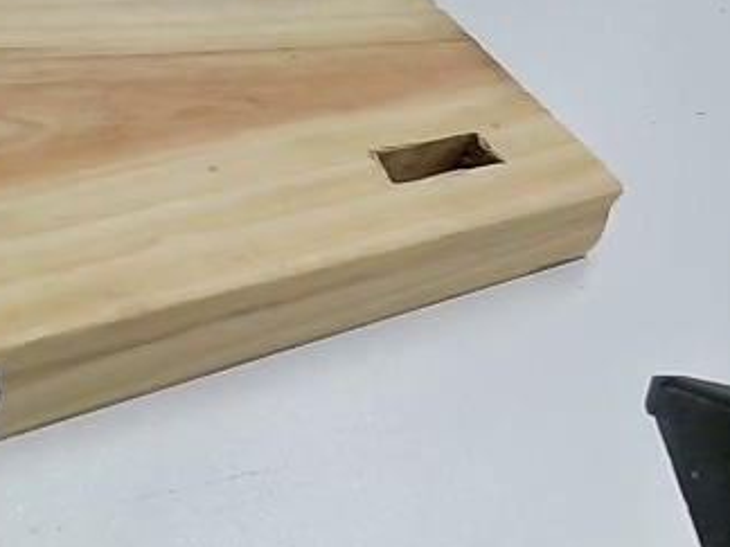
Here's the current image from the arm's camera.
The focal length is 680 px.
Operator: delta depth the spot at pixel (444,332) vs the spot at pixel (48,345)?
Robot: 48 millimetres
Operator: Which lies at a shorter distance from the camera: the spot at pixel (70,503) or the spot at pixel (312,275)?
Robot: The spot at pixel (70,503)
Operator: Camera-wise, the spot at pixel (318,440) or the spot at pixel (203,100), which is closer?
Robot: The spot at pixel (318,440)
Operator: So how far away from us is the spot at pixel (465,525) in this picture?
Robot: 132 millimetres
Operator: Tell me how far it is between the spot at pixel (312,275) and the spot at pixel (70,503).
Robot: 63 millimetres
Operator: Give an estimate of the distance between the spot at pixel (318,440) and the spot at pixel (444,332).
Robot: 44 millimetres
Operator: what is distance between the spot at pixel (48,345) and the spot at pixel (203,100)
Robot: 75 millimetres
